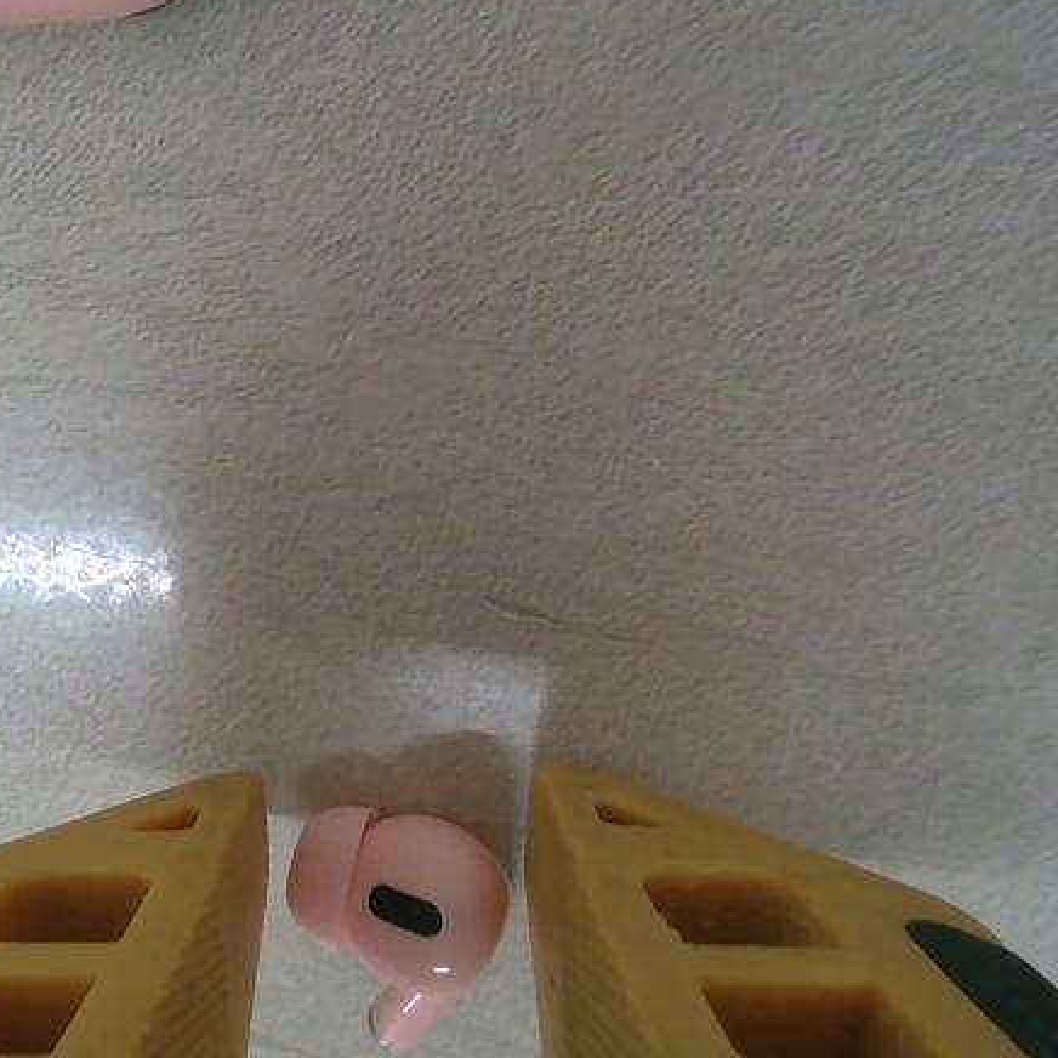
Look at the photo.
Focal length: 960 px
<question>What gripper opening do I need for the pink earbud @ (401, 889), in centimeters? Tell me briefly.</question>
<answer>Width-wise, the pink earbud @ (401, 889) comes in at 1.7 cm.</answer>
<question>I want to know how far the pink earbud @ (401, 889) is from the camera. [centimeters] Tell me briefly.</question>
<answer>Along the camera's viewing axis, the pink earbud @ (401, 889) is 8.9 cm out.</answer>
